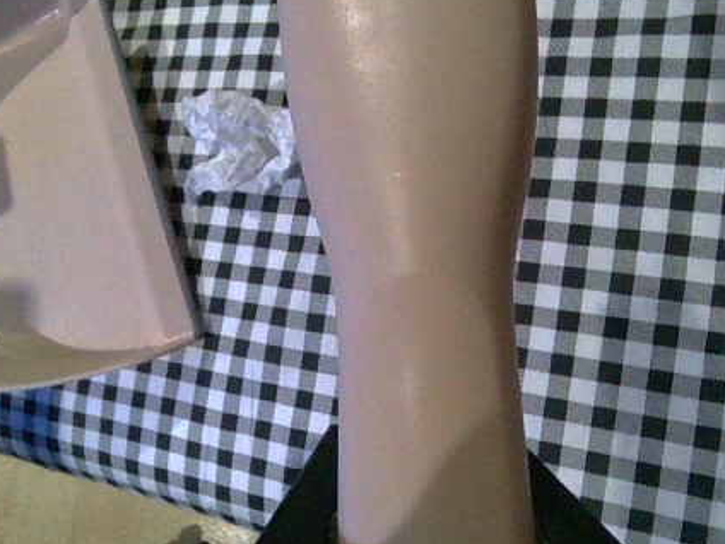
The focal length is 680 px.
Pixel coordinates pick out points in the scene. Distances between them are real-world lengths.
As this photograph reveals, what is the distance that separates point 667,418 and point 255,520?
0.217 metres

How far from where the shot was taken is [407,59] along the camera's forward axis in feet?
0.265

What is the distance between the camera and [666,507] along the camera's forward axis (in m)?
0.286

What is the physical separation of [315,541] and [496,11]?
2.58 inches

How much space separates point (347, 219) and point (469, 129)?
18mm

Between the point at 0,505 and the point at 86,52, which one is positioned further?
the point at 0,505

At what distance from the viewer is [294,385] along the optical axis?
0.355 metres

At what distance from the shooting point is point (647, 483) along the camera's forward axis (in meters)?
0.289

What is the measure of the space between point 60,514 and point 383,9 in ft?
3.883

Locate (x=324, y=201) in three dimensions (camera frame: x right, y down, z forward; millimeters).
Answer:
(-5, -9, 86)

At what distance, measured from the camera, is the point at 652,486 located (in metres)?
0.289

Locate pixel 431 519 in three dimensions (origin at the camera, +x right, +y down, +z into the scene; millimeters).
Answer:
(7, 26, 70)

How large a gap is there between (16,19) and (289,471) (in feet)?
1.102

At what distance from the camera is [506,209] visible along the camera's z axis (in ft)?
0.272

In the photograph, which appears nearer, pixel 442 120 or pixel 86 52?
pixel 442 120

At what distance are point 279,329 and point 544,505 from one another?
0.290 metres

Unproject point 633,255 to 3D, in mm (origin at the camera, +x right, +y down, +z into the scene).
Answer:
(121, -7, 304)

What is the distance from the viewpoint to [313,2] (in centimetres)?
8.6

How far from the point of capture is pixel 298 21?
3.48 inches

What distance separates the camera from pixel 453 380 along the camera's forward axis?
2.93 inches

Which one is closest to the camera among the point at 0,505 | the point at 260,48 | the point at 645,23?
the point at 645,23

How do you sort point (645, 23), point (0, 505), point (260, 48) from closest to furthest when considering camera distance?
1. point (645, 23)
2. point (260, 48)
3. point (0, 505)

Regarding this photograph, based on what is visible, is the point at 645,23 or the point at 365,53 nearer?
the point at 365,53
